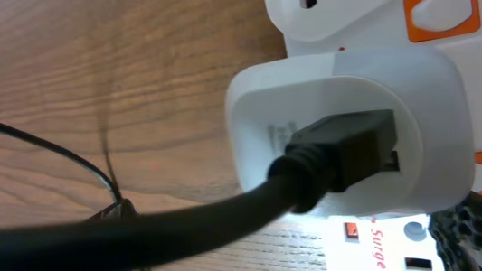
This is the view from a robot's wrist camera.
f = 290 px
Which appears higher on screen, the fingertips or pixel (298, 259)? the fingertips
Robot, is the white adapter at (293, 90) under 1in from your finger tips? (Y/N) N
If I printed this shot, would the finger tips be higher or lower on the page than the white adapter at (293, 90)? lower
